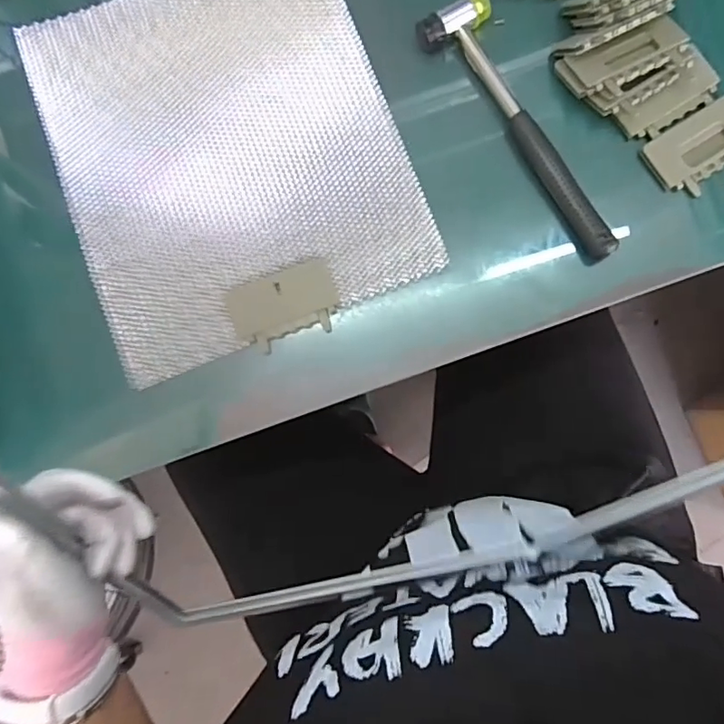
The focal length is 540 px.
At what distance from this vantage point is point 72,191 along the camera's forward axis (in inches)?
17.67

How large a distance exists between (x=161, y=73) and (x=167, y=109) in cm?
3.4

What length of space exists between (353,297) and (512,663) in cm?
27.9

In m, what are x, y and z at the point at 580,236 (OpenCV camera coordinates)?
(0.172, -0.098, 0.410)

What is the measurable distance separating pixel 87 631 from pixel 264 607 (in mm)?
120

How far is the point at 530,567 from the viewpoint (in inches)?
12.70

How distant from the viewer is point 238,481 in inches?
27.37

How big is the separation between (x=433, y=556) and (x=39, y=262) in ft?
1.610

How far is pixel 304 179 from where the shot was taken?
1.483 feet

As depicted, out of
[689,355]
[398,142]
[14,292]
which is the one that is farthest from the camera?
[689,355]

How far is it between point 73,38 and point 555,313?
1.536 feet

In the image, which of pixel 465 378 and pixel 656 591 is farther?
pixel 465 378

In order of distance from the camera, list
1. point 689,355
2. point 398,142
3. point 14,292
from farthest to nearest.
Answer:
point 689,355 → point 14,292 → point 398,142

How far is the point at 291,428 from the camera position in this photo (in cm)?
73.5

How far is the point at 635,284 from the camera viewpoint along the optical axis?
429 mm

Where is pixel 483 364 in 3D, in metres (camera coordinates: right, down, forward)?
(0.136, 0.002, 0.590)

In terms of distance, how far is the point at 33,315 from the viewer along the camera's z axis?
1.815 feet

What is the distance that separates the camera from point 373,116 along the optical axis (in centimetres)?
44.1

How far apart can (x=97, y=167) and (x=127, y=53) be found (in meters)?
0.108

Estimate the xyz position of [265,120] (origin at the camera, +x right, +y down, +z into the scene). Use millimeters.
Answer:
(-81, -206, 458)

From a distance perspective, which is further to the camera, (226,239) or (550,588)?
(226,239)

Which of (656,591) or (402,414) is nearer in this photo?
(656,591)

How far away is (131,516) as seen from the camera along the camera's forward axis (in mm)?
371
